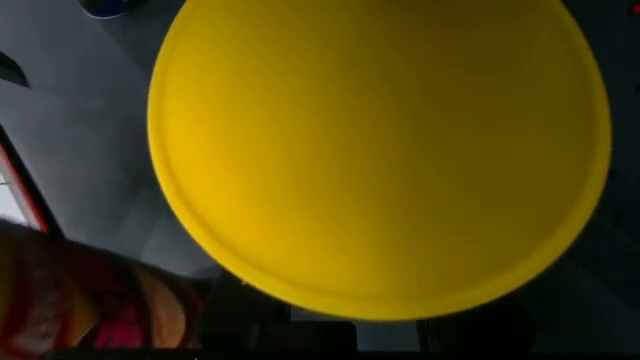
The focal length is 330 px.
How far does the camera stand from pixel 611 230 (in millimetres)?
204

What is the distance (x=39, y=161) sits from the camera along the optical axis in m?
0.29

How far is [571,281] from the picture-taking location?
234 mm

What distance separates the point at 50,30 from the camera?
37.1 cm

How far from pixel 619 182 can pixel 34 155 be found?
44.3 cm

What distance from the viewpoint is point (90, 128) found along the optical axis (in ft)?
1.01

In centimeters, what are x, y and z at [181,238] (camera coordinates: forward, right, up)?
(25.6, -10.7, -4.5)

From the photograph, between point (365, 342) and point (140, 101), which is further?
point (140, 101)

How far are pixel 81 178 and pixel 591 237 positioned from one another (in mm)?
398

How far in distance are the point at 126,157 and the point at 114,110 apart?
59 millimetres

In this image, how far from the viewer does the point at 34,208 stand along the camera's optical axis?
0.28 m

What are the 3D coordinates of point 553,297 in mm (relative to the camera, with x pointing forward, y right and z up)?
(230, 166, -82)

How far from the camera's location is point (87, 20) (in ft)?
1.23

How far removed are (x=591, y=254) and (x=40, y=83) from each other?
1.682 feet

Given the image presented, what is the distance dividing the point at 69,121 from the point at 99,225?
0.400 ft

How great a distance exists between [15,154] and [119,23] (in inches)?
6.95

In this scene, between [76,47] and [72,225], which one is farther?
[76,47]

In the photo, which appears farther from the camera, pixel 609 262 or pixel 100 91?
pixel 100 91

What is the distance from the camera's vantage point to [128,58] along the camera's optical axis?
0.34 metres

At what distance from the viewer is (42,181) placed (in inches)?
11.24

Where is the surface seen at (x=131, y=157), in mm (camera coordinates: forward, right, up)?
(292, -167, 21)
